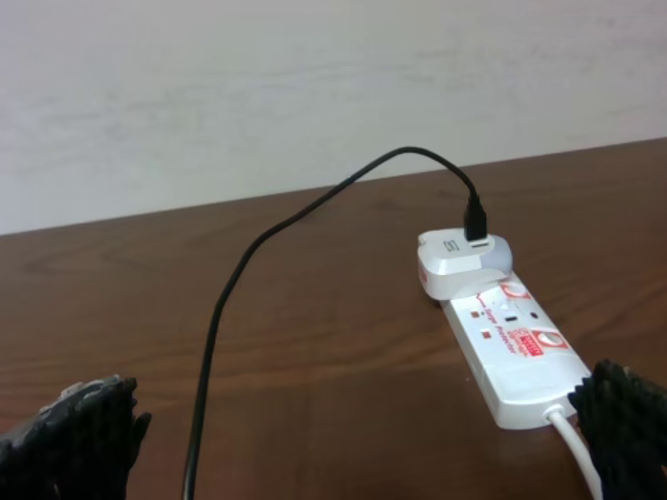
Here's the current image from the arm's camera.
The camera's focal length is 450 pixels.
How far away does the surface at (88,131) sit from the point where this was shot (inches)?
The camera is 22.5 inches from the surface at (88,131).

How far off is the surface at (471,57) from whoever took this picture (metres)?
Roughly 0.556 metres.

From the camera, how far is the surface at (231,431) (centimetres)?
Approximately 29.8 centimetres.

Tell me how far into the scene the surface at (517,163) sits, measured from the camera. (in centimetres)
60.8 centimetres, roughly.

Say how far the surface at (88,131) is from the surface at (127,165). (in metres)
Just about 0.060 metres.

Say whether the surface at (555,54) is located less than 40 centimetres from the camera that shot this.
No.

